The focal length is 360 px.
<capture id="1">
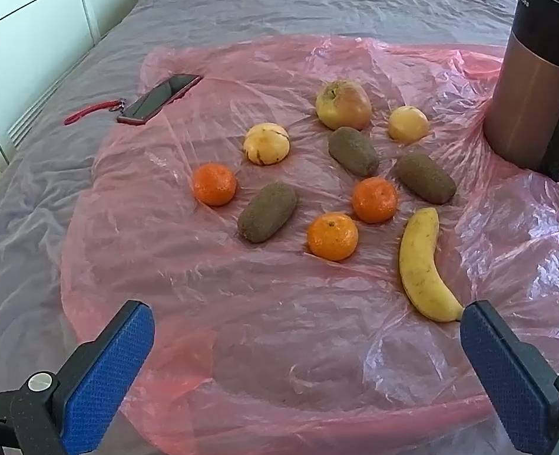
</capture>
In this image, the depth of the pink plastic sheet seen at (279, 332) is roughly 27.0 centimeters.
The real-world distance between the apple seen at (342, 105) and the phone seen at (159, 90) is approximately 35.5 centimeters.
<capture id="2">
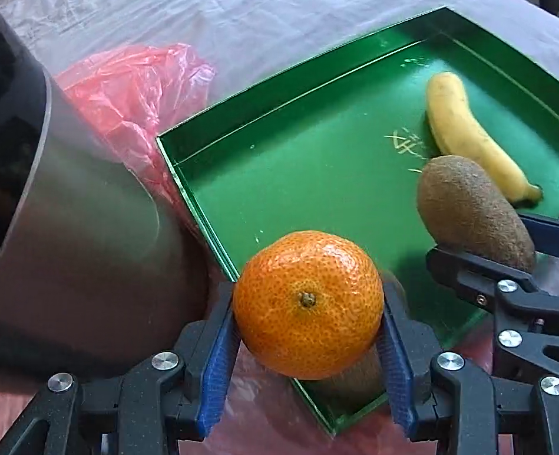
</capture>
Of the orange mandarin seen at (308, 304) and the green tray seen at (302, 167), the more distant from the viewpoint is the green tray.
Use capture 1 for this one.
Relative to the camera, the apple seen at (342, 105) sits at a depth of 42.9 centimeters.
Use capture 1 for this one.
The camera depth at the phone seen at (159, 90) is 59.7 centimeters.
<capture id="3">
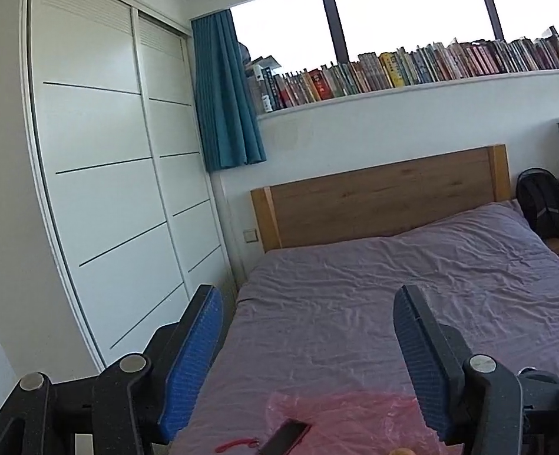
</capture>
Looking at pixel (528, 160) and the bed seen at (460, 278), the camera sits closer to the bed seen at (460, 278).
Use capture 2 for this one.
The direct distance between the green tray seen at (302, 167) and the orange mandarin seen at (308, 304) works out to 17.2 centimeters.
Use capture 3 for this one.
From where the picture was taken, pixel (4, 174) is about 85.8 centimeters away.
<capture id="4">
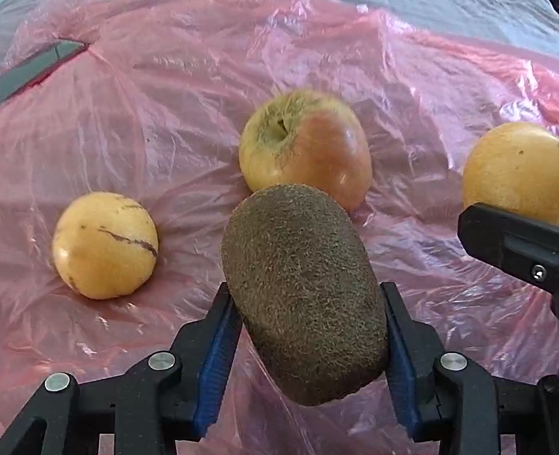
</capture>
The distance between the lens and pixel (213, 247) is 17.9 centimeters.
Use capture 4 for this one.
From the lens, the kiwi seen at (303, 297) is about 9.2 centimeters away.
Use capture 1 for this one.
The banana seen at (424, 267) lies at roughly 28.6 centimeters from the camera.
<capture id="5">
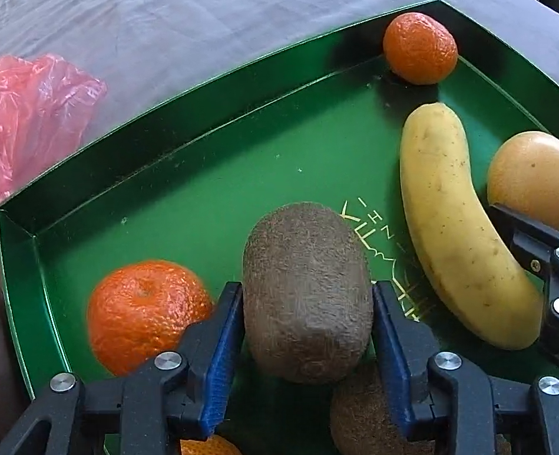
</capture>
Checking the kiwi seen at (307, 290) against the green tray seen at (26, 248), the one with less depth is the kiwi.
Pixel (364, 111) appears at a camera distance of 18.8 centimeters.
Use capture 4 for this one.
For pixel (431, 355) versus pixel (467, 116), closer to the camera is pixel (431, 355).
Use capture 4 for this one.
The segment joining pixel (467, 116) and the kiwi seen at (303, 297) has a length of 22.1 centimeters.
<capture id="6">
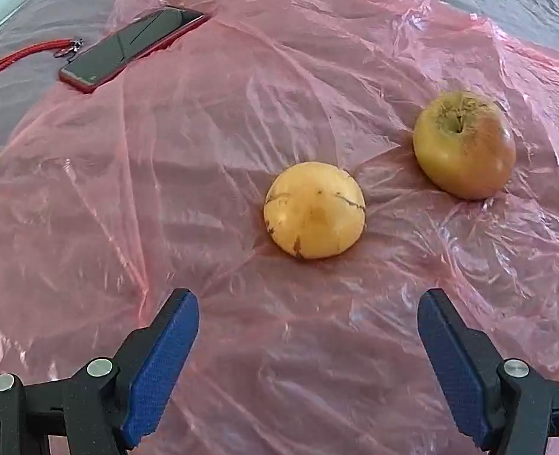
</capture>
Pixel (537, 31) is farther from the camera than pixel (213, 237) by 18.7 centimeters.
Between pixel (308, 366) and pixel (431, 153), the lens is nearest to pixel (308, 366).
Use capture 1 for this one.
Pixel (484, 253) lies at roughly 29.1 centimeters from the camera.
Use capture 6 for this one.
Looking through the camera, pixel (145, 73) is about 26.0 centimeters away.
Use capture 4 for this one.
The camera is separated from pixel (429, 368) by 7.5 centimeters.
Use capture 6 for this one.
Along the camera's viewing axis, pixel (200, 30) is 30.8 centimeters out.
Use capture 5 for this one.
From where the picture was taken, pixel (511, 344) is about 11.1 centimeters away.
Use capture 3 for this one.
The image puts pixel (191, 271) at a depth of 181.0 centimeters.
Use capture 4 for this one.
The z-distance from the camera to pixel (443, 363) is 7.4 centimeters.
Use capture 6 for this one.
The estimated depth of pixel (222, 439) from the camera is 13.6 centimeters.
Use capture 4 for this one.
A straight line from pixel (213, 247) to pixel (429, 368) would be 12.6 centimeters long.
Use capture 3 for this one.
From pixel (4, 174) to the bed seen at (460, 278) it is 175.8 centimeters.
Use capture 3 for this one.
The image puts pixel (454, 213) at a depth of 196.3 centimeters.
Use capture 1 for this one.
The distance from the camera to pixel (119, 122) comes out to 54.5 centimeters.
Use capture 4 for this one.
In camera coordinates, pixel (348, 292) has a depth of 9.2 centimeters.
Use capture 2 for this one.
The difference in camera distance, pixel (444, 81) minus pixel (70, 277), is 12.0 centimeters.
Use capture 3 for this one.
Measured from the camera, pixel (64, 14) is 97.0 centimeters away.
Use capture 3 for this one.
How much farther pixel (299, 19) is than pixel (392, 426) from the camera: 133.3 centimeters.
